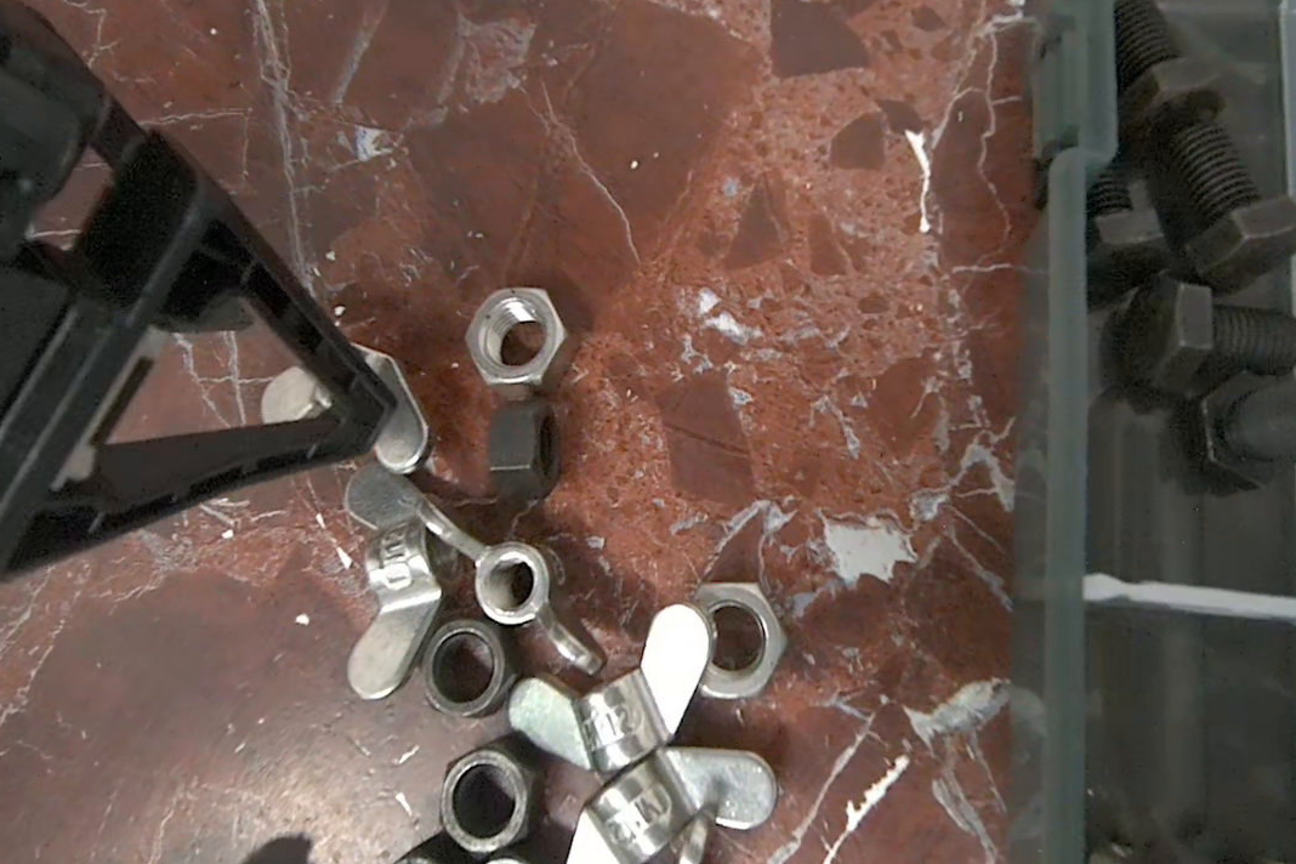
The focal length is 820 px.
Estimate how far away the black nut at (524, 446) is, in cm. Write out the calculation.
Actual size: about 2.3 cm
Opposite edges: (524, 399), (524, 504)
Size in pixels = 504 - 399 = 105 px
Distance from the camera = focal length * actual size / size in pixels = 820 * 2.3 / 105 = 18.0 cm
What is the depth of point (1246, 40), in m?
0.21
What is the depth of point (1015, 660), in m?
0.18
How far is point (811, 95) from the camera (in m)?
0.22
